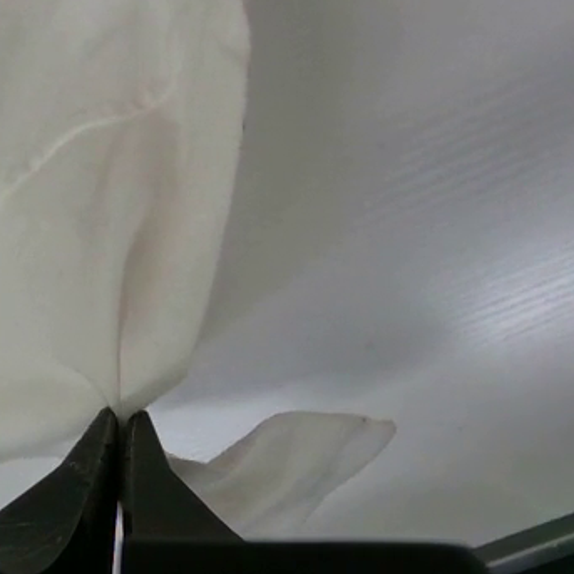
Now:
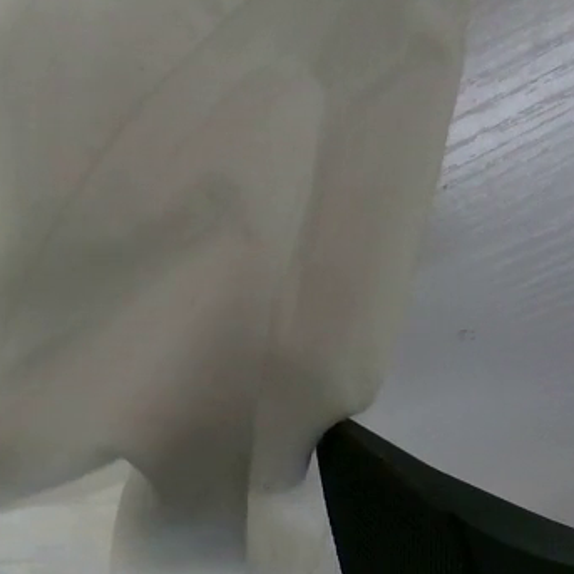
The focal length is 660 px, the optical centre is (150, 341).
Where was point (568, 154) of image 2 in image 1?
[410, 242]
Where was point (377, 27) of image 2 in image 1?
[305, 175]
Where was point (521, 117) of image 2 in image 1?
[382, 221]
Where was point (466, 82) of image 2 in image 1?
[352, 203]
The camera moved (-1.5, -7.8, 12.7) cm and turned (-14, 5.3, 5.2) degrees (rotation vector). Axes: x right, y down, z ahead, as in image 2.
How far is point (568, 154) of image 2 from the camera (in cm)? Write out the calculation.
Same point in image 1: (410, 242)
Lens distortion: too large to triangulate
Estimated depth ≈ 14.6 cm
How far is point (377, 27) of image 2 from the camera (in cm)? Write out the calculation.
Same point in image 1: (305, 175)
Lens distortion: small
Corrected for the turn = (305, 175) rotated by (14, -5.3, -5.2) degrees = (229, -19)
Shift in x = 229 − 377 = -148 px
Pixels from centre = 229 − 150 = 79 px
Depth = (focal length × move right − pixels from centre × move ahead) ÷ shift = (660 × (-1.5) − 79 × 12.7) ÷ (-148) = (-990 − 1003.3) ÷ (-148) = -1993.3 ÷ (-148) = 13.5 cm
